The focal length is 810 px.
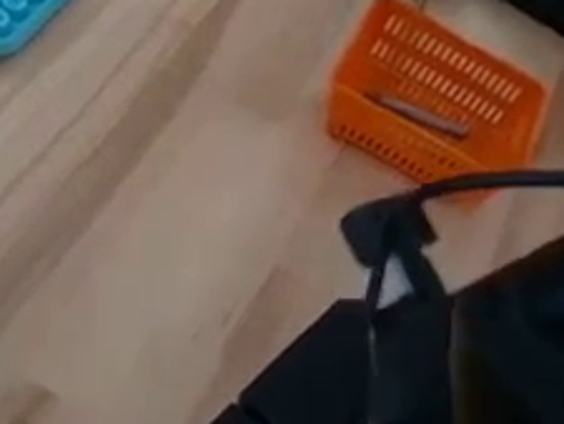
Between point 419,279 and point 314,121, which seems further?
point 314,121

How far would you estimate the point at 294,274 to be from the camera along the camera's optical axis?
0.532 meters

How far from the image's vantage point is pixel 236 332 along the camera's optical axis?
49.9 cm

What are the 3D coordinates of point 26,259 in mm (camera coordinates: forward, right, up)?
(482, -147, -27)

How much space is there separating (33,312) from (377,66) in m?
0.320

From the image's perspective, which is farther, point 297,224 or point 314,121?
point 314,121

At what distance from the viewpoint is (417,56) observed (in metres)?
0.626

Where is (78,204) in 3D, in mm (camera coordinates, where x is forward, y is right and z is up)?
(511, -124, 5)

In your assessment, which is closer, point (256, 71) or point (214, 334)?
point (214, 334)

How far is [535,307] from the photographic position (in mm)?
361

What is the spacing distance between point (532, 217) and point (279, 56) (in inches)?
9.19

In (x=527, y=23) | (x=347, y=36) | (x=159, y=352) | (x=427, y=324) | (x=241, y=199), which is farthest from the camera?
(x=527, y=23)

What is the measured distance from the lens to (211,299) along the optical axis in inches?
19.85

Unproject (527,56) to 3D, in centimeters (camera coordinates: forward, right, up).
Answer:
(72.1, 22.4, 14.1)

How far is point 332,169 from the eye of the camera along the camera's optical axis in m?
0.587

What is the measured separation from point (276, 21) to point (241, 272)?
22.8 centimetres

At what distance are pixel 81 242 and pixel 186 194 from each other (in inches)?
3.00

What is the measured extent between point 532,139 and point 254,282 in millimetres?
236

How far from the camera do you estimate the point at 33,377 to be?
44.9cm

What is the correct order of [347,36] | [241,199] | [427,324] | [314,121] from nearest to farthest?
[427,324] < [241,199] < [314,121] < [347,36]

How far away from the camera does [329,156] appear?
59.2 cm

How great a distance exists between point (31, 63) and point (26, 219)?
0.119 meters

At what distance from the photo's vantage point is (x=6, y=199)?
1.635ft
